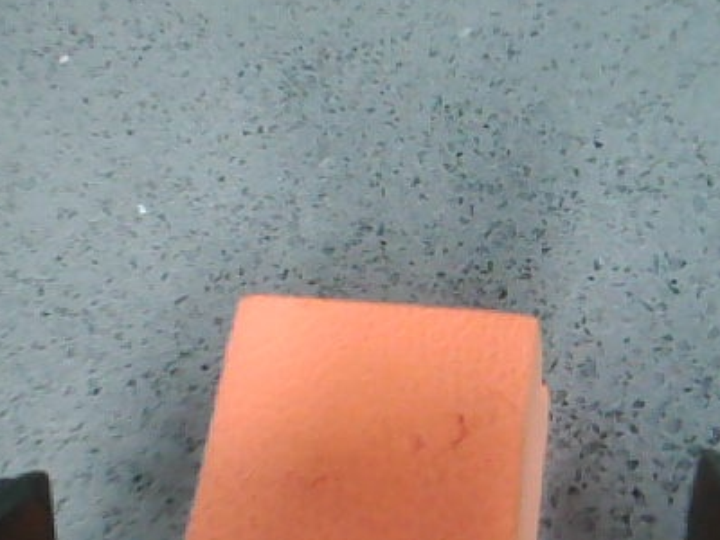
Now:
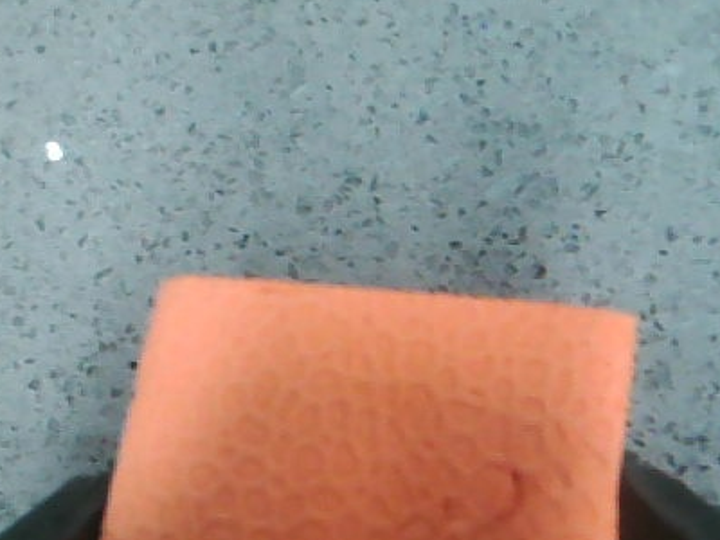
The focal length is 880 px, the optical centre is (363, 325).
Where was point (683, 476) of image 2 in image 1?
[604, 440]
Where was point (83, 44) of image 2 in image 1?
[162, 128]
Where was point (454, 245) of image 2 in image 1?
[440, 275]
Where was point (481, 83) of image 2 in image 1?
[459, 155]
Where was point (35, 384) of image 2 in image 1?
[132, 382]
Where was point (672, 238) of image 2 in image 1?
[597, 268]
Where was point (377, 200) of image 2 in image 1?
[383, 242]
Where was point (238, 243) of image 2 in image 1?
[280, 276]
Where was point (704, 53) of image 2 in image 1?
[622, 131]
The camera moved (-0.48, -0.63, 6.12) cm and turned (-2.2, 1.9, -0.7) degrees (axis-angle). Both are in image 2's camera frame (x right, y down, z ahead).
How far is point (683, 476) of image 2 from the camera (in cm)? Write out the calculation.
In image 1: (604, 440)
Lens distortion: small
Without the rotation = (604, 440) rotated by (2.2, -1.9, 0.7) degrees = (571, 408)
Shift in x = 571 - 683 = -112 px
Pixels from centre = 571 - 363 = 208 px
Depth = (focal length * move right - pixels from centre * move ahead) / shift = (880 * (-0.48) - 208 * 6.12) / (-112) = (-422.4 - 1272.96) / (-112) = -1695.36 / (-112) = 15.1 cm
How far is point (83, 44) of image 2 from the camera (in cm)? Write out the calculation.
In image 1: (162, 128)
Lens distortion: small
Without the rotation = (162, 128) rotated by (2.2, -1.9, 0.7) degrees = (132, 88)
Shift in x = 132 - 83 = 49 px
Pixels from centre = 132 - 363 = -231 px
Depth = (focal length * move right - pixels from centre * move ahead) / shift = (880 * (-0.48) - (-231) * 6.12) / 49 = (-422.4 - (-1413.72)) / 49 = 991.32 / 49 = 20.2 cm
